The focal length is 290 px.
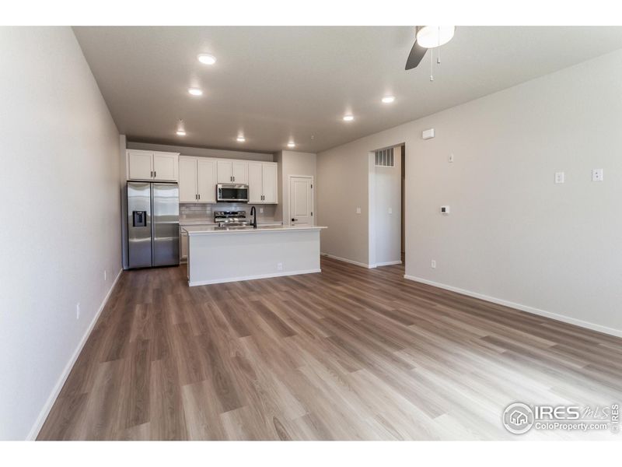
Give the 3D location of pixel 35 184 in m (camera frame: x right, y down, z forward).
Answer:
(-1.51, -0.27, 1.61)

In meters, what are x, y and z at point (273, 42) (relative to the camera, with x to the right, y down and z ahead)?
(-0.34, -1.70, 2.61)

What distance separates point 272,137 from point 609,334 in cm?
571

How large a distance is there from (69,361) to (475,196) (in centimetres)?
462

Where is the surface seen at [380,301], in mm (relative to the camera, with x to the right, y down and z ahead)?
(910, 889, 3834)

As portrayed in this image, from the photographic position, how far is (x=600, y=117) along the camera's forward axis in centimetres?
281

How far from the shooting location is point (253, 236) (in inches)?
201

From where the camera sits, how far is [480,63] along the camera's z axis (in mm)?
2961

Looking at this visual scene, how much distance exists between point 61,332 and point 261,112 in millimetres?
3672

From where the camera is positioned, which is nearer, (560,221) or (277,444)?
(277,444)

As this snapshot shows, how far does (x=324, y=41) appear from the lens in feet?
8.54

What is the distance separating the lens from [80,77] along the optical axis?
2672mm

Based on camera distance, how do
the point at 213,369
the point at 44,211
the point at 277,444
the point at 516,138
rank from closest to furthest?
the point at 277,444, the point at 44,211, the point at 213,369, the point at 516,138

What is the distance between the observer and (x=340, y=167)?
270 inches

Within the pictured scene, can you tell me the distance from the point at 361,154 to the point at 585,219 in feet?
13.0

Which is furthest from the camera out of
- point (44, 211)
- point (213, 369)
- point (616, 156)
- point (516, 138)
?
point (516, 138)

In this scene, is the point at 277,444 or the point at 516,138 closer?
the point at 277,444

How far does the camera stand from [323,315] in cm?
333

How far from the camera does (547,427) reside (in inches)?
63.3

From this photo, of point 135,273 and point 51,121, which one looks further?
point 135,273

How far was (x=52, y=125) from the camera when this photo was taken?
191cm

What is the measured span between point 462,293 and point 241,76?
4021 mm

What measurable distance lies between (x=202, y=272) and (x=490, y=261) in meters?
4.20
